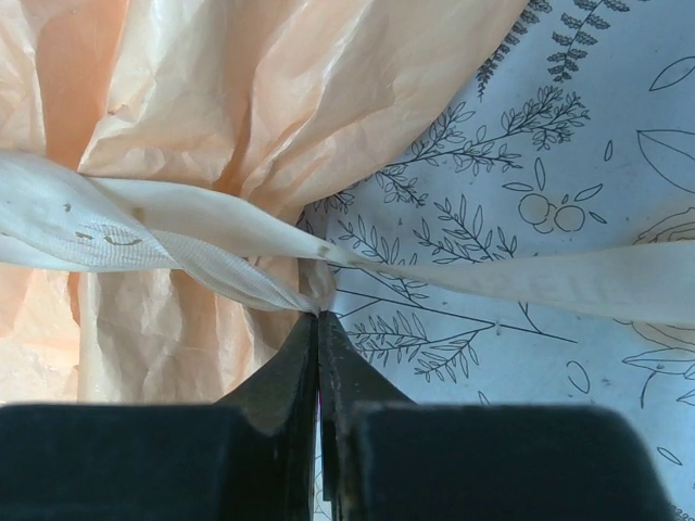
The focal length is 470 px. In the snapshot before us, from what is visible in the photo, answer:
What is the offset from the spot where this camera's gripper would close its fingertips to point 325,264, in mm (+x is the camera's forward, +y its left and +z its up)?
(16, -1, 19)

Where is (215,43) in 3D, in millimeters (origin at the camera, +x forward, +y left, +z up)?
(124, 35, 58)

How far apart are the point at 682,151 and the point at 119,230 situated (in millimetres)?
152

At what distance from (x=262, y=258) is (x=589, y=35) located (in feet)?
0.376

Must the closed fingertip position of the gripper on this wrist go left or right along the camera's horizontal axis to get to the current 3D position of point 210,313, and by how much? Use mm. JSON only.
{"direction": "left", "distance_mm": 34}

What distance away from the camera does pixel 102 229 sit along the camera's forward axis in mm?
112

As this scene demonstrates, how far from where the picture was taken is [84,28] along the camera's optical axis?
0.442ft

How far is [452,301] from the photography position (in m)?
0.162

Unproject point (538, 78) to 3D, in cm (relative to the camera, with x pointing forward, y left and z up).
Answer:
(14.5, -5.7, 5.5)

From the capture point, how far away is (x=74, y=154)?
139 millimetres

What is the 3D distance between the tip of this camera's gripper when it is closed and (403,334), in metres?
0.036

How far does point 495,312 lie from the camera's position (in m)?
0.157

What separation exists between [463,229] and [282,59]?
0.078m

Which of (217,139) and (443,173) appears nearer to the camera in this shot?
(217,139)

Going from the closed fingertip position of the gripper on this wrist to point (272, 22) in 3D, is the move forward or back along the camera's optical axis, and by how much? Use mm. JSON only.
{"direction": "back", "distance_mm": 22}

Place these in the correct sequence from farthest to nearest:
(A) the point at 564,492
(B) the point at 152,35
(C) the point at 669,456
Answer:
(C) the point at 669,456 > (B) the point at 152,35 > (A) the point at 564,492

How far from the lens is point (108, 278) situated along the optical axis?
0.129m

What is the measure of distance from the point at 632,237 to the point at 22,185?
16.7cm

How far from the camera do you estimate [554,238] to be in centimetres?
14.8

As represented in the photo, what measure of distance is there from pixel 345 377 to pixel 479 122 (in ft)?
0.328

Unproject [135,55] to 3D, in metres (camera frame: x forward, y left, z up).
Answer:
(0.125, 0.058, 0.056)

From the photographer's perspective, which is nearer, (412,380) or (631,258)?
(631,258)

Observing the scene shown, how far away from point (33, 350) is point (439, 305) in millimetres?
158

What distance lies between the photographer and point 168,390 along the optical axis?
140 mm

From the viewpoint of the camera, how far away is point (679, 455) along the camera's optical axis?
14.3 centimetres

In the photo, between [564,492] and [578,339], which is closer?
[564,492]

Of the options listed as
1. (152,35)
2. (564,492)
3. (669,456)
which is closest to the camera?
(564,492)
